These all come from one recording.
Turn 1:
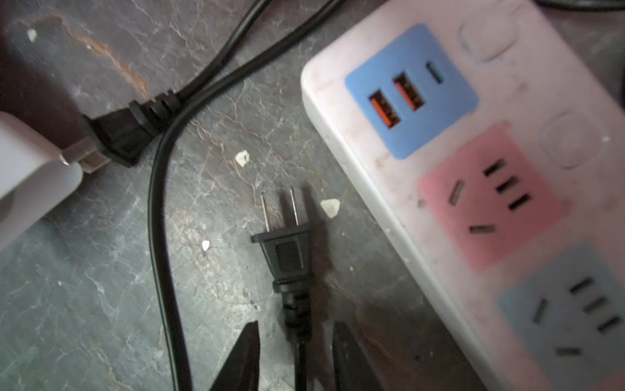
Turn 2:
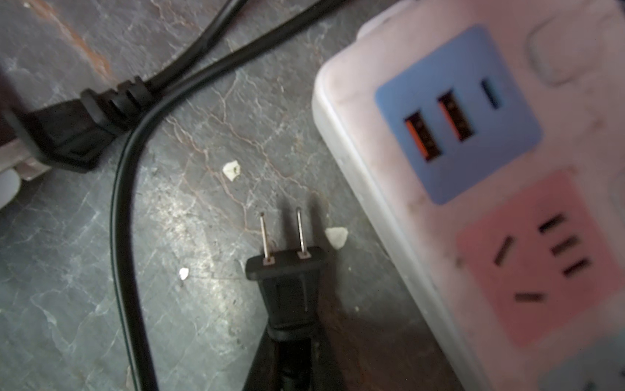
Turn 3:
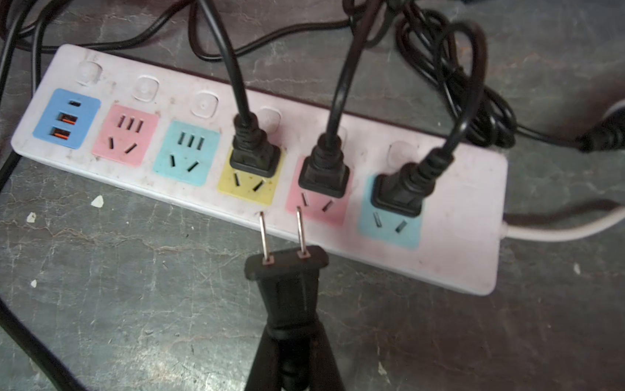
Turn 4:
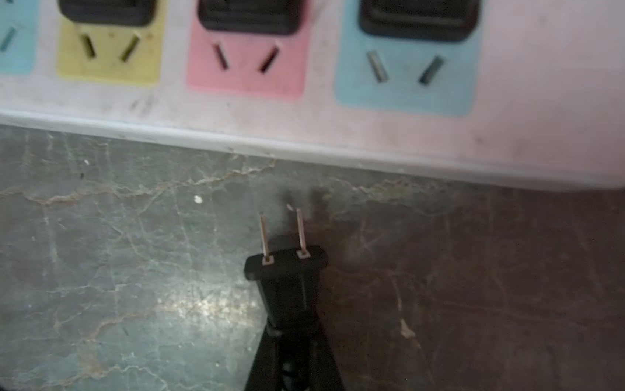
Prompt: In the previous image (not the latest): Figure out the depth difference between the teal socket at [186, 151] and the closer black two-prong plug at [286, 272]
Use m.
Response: The depth of the teal socket at [186, 151] exceeds that of the black two-prong plug at [286, 272] by 0.068 m.

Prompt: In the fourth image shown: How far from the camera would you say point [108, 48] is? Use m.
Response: From where the picture was taken, point [108, 48] is about 0.070 m away.

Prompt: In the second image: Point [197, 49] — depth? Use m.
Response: Seen from the camera, point [197, 49] lies at a depth of 0.093 m.

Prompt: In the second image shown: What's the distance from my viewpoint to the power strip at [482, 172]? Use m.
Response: The power strip at [482, 172] sits 0.069 m from the camera.

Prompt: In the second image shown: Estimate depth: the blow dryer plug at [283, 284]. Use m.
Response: The camera is separated from the blow dryer plug at [283, 284] by 0.082 m.

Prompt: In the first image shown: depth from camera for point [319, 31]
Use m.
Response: The range from the camera to point [319, 31] is 0.123 m.

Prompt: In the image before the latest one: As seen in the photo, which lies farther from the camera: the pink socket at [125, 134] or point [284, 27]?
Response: Seen from the camera, of the pink socket at [125, 134] and point [284, 27] the further one is point [284, 27].

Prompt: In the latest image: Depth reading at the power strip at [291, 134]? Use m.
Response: Looking through the camera, the power strip at [291, 134] is about 0.069 m away.

